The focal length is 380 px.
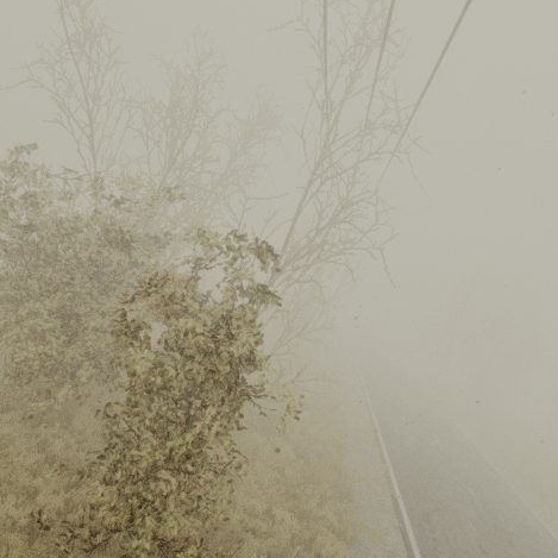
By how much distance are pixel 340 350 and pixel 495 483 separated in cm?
1919

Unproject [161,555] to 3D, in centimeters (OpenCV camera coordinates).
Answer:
(-168, 404, 624)

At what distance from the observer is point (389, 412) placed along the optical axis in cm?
2183

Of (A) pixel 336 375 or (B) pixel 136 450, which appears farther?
(A) pixel 336 375

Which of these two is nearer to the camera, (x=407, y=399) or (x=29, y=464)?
(x=29, y=464)

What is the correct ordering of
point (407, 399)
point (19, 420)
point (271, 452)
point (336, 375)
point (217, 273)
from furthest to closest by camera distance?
1. point (217, 273)
2. point (407, 399)
3. point (336, 375)
4. point (271, 452)
5. point (19, 420)

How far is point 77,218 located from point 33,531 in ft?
19.4

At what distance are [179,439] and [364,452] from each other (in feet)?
41.3

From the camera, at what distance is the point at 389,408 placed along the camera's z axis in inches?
889

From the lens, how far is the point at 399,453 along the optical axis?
16.3 meters

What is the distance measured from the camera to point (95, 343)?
353 inches

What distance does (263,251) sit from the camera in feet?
21.0

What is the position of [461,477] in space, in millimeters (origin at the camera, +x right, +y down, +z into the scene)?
(7873, 8423, 16433)

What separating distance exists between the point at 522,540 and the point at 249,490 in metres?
10.7

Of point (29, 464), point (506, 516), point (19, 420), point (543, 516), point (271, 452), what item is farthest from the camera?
point (543, 516)

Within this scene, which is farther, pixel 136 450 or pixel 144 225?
pixel 144 225

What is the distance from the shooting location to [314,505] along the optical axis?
9920 millimetres

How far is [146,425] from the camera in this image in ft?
20.0

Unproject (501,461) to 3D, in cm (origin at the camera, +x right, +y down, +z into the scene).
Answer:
(1361, 1096, 2299)

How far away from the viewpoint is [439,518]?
12330mm

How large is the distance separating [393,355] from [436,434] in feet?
95.4

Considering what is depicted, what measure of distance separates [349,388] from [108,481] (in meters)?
19.1
